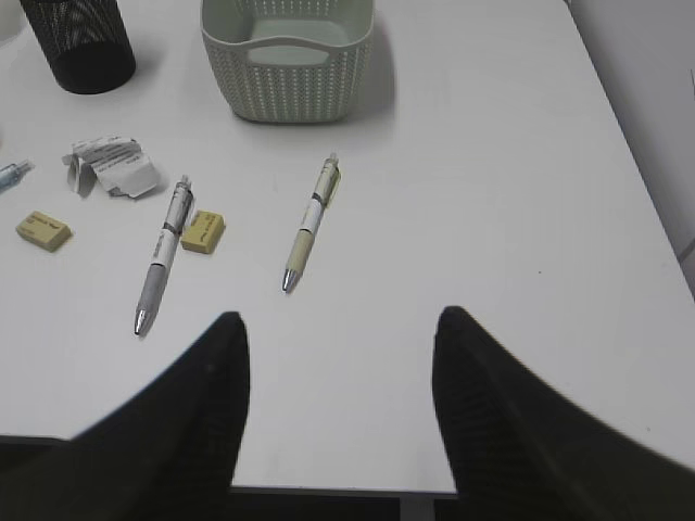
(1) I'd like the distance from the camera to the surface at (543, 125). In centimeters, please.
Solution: Approximately 51.0 cm.
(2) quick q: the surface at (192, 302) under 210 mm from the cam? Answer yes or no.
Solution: no
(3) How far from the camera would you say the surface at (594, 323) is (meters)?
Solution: About 0.383 m from the camera.
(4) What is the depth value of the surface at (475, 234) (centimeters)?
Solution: It's 42.8 cm away.
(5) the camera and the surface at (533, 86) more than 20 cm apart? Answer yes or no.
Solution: yes
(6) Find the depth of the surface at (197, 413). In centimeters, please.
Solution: Roughly 8.3 cm.
